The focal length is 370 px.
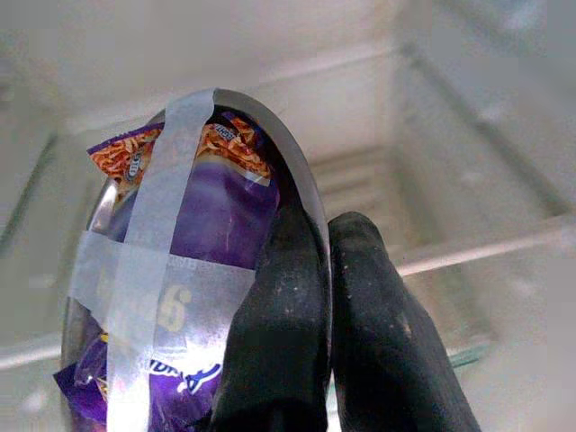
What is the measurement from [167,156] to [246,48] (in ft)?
0.704

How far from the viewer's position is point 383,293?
0.062m

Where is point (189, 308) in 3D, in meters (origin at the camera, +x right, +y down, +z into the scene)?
(-0.027, 0.027, 0.103)

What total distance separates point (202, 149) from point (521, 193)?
195mm

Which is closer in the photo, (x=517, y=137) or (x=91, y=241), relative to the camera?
(x=91, y=241)

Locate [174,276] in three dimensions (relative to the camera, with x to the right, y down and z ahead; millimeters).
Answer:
(-32, 19, 105)

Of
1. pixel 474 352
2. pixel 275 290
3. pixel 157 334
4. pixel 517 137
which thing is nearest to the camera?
pixel 275 290

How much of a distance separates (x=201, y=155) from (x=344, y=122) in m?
0.289

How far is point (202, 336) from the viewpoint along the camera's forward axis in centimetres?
10.1

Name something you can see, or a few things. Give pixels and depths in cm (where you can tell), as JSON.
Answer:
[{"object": "purple snack packet", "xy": [225, 217], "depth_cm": 10.8}, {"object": "glass shelf", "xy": [487, 256]}]

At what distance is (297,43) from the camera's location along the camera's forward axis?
0.306m

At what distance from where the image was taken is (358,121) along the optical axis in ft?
1.251

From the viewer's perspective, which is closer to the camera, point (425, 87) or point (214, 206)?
point (214, 206)

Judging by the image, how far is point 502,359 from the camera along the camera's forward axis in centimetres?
28.3

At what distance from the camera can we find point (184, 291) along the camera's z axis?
0.103m

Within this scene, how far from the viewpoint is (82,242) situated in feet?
0.470

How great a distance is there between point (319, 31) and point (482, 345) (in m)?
0.292

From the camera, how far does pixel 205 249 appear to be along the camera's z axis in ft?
0.344
